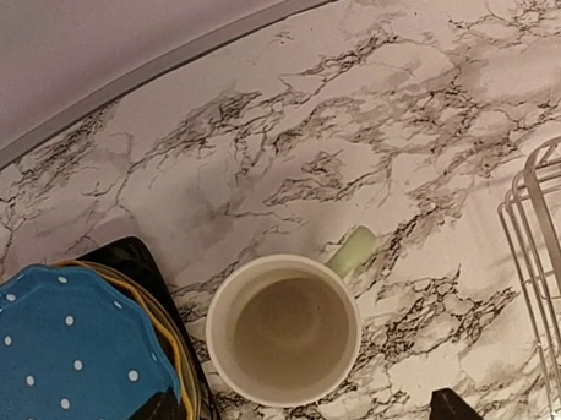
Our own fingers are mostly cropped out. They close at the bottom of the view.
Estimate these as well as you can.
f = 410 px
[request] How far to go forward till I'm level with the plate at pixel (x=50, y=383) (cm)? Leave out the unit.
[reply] 10.5
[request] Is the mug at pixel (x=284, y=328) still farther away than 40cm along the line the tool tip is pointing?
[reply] no
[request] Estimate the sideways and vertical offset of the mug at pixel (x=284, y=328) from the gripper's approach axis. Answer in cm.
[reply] left by 1.3 / down by 12.4
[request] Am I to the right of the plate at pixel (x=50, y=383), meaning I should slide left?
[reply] yes
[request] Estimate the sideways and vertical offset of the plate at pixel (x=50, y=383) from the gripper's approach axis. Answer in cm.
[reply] left by 18.3 / down by 13.6
